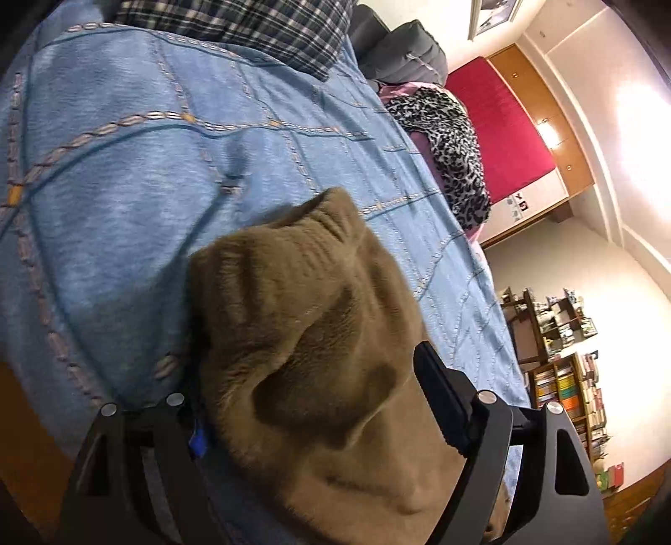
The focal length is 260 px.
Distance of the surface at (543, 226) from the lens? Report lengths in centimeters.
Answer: 430.3
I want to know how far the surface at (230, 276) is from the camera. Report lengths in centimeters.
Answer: 9.1
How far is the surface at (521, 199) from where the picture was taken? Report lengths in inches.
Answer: 117.3
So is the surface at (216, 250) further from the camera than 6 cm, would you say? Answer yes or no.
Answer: Yes
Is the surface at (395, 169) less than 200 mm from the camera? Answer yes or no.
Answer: No
